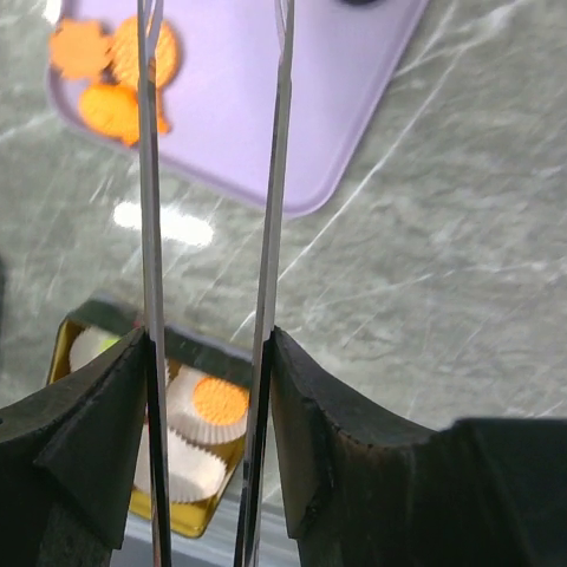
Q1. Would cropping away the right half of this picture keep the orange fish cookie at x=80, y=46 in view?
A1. yes

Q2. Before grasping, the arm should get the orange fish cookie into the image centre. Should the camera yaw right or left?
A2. left

